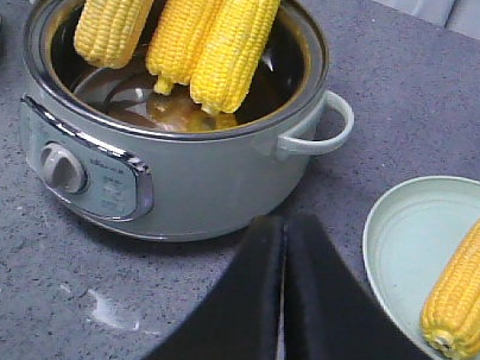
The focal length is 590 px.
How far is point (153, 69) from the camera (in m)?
0.512
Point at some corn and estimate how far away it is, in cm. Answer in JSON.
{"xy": [471, 291], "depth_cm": 43.4}
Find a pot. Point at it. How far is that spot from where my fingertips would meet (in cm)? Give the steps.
Where the fingertips would meet: pixel (286, 259), depth ≈ 12.0 cm
Pot: pixel (149, 177), depth ≈ 40.0 cm
Forward = object depth - fingertip depth = 40.0 - 12.0 = 28.0 cm
Right of the fingertips ≈ -9.3 cm
Down from the fingertips ≈ 1.4 cm
Total distance = sqrt(forward^2 + right^2 + down^2) = sqrt(28.0^2 + (-9.3)^2 + 1.4^2) = 29.5 cm
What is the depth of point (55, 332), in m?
0.413
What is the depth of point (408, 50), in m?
0.757
